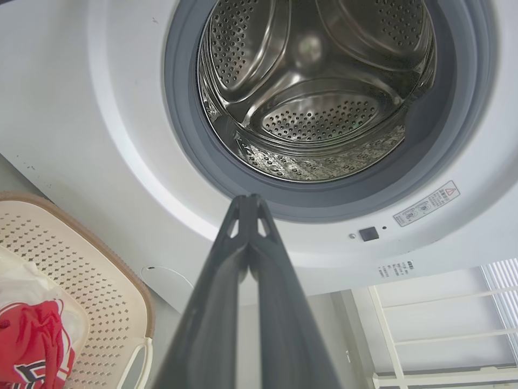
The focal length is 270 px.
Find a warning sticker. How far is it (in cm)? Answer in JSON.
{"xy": [447, 192], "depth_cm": 32.3}
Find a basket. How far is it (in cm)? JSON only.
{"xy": [6, 228], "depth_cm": 36.2}
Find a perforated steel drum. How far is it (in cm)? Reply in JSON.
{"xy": [315, 68], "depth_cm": 62.6}
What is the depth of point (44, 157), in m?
0.396
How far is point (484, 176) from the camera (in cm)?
30.0
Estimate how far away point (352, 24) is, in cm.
55.6
